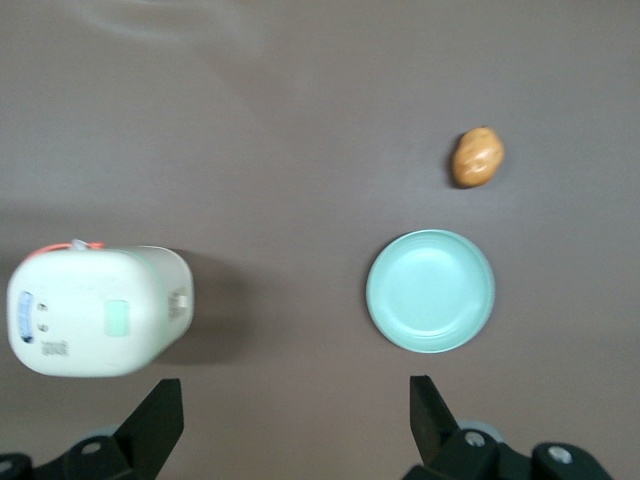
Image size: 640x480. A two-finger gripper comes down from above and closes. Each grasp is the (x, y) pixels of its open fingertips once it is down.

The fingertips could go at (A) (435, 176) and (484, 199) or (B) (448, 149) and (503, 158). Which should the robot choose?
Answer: B

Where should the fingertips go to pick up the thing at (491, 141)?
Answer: [[449, 147], [499, 171]]

